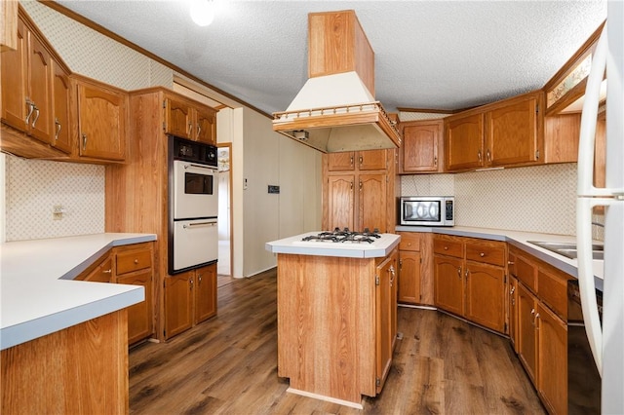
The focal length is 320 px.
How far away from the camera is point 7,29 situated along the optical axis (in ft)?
2.30

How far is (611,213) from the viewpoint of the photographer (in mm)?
760

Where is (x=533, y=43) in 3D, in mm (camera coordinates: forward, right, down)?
(2549, 1767, -1309)

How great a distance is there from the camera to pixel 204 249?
10.1ft

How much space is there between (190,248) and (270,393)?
1479 mm

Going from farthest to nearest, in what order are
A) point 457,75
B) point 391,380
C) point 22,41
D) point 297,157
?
point 297,157
point 457,75
point 391,380
point 22,41

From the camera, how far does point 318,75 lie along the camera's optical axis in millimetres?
2264

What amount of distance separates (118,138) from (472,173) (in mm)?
3731

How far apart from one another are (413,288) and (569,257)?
6.92 ft

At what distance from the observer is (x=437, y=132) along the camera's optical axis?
12.5 feet

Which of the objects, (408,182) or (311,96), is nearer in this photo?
(311,96)

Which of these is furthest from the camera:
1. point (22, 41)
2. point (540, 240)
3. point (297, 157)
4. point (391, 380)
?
point (297, 157)

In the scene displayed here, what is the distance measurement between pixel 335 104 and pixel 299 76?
1713 millimetres

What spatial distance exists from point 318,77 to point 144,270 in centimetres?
203

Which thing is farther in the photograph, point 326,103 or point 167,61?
point 167,61

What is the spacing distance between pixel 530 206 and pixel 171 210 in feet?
11.4

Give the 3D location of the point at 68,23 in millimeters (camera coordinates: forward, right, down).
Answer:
(2504, -1904, -1438)

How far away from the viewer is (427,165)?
382cm

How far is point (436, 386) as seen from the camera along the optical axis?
2.04 meters

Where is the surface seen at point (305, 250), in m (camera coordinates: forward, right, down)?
(1.91, -0.04, 0.26)

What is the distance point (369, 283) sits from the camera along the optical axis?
185 centimetres

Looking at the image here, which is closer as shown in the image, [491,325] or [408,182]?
[491,325]

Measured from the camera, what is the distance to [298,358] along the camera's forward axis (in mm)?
2002
